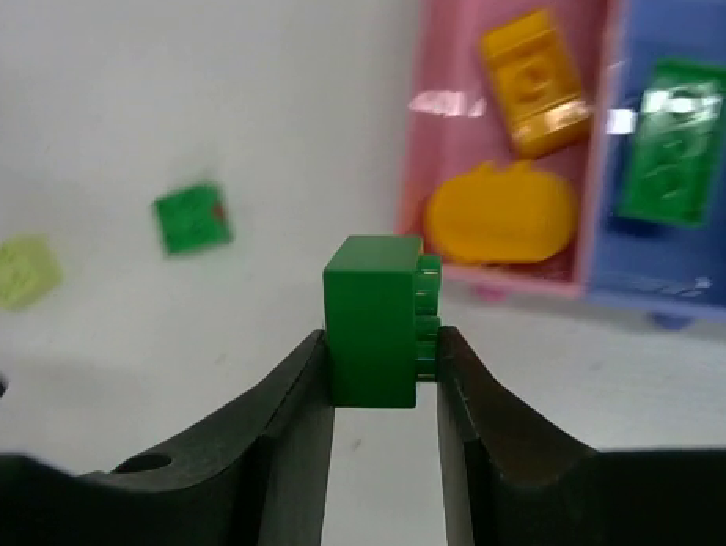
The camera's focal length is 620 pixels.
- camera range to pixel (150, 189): 35.3 cm
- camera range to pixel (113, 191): 36.0 cm
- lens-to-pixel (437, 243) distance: 27.1 cm
